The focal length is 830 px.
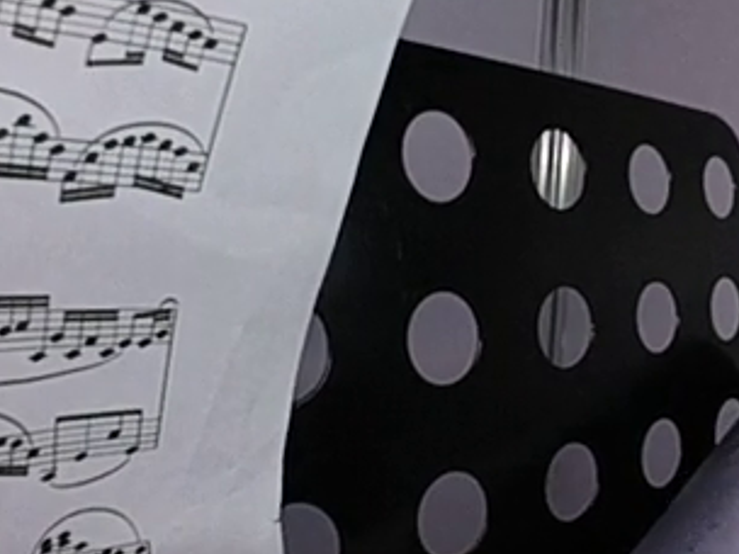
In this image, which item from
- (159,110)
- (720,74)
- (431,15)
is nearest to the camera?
(159,110)

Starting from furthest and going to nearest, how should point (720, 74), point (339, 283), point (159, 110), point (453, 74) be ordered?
point (720, 74) > point (453, 74) > point (339, 283) > point (159, 110)

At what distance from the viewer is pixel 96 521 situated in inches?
5.55

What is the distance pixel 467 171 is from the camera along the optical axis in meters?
0.196

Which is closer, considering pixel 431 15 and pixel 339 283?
pixel 339 283

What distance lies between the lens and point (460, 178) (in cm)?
19.5

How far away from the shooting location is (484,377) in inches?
7.82

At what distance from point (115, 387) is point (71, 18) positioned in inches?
2.38

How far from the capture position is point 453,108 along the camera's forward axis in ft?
0.637

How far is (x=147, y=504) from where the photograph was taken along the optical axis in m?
0.146

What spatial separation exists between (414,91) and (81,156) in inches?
3.70

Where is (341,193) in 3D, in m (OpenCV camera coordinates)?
(-0.005, -0.014, 0.141)

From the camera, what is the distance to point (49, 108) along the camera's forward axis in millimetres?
106

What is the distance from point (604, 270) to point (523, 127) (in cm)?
4.8

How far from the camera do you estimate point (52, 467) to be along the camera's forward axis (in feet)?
0.439

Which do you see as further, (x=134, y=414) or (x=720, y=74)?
(x=720, y=74)

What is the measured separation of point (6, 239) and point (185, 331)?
36 mm

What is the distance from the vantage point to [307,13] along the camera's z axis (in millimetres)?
120

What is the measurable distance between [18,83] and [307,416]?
0.091 meters

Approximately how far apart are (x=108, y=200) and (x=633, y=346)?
16.7 centimetres

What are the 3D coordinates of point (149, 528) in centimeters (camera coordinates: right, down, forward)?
(-4.1, 4.6, 14.6)

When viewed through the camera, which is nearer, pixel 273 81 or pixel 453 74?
pixel 273 81

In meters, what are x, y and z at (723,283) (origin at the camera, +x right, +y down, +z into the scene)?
(0.120, 0.004, 0.266)
